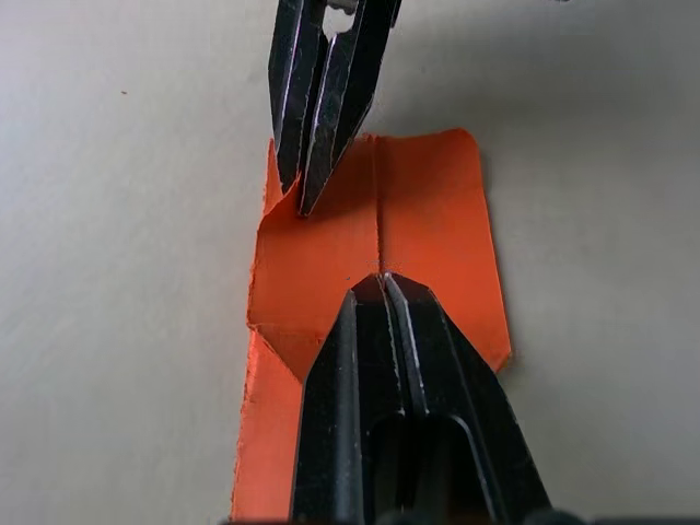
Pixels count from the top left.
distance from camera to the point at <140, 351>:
12.3 centimeters
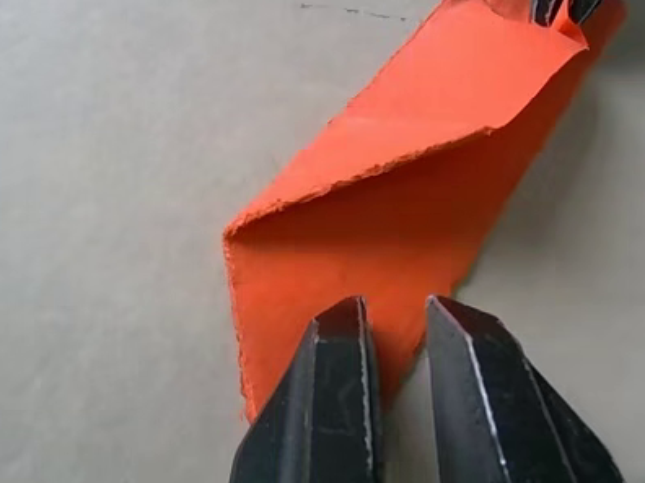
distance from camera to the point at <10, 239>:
11.4 centimeters
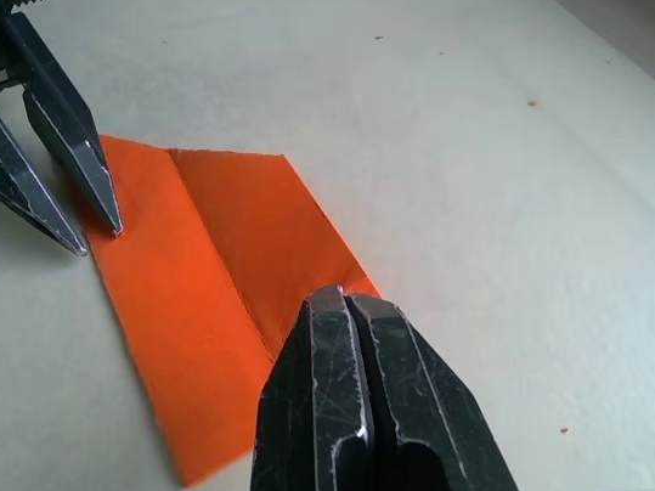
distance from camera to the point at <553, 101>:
21.1 centimeters
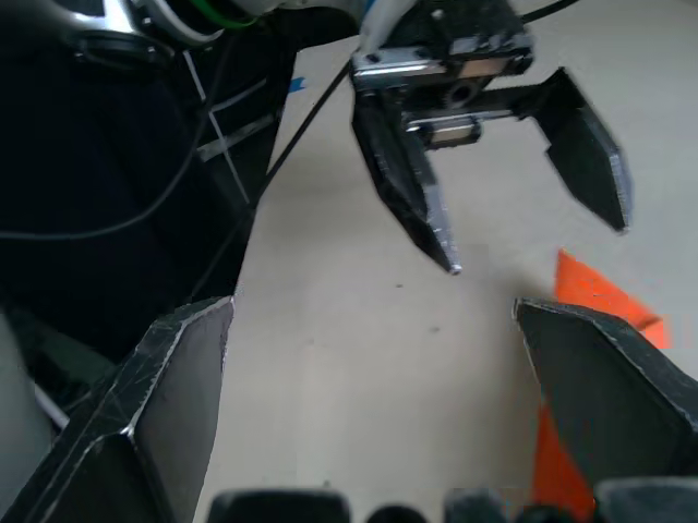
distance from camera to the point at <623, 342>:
6.9 centimeters
